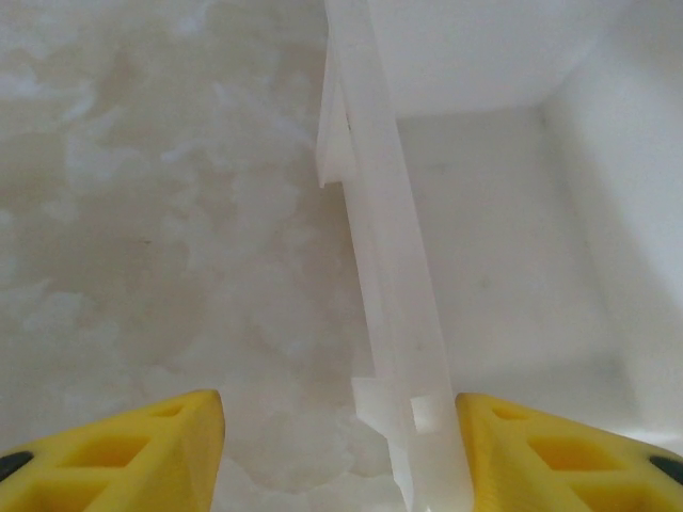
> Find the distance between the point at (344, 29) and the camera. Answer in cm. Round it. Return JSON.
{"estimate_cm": 11}
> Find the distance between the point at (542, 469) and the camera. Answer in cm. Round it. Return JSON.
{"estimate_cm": 6}
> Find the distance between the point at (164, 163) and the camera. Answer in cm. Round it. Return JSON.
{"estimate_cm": 17}
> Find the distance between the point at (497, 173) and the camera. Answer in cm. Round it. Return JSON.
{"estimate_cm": 19}
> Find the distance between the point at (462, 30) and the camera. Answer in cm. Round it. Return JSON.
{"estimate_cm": 14}
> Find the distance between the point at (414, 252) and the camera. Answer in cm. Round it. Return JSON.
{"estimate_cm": 9}
